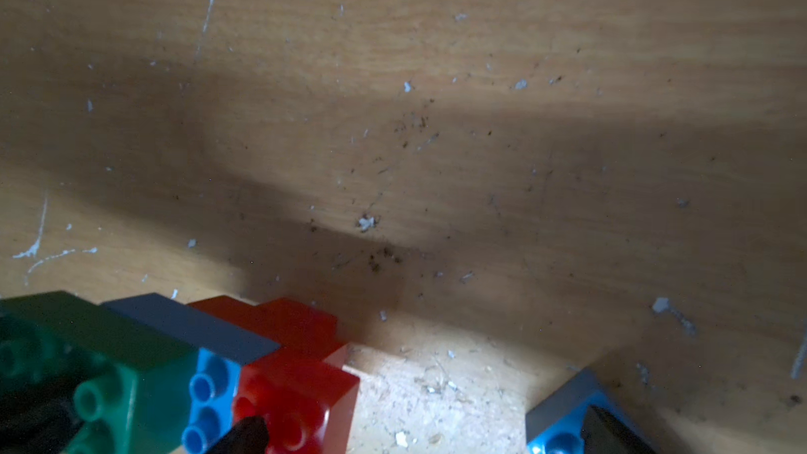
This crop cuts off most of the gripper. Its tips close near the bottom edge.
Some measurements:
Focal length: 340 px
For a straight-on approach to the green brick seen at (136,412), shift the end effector 7cm left and 1cm up.
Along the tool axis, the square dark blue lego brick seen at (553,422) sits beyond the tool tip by 1cm.
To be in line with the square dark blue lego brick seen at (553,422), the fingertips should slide 4cm right.
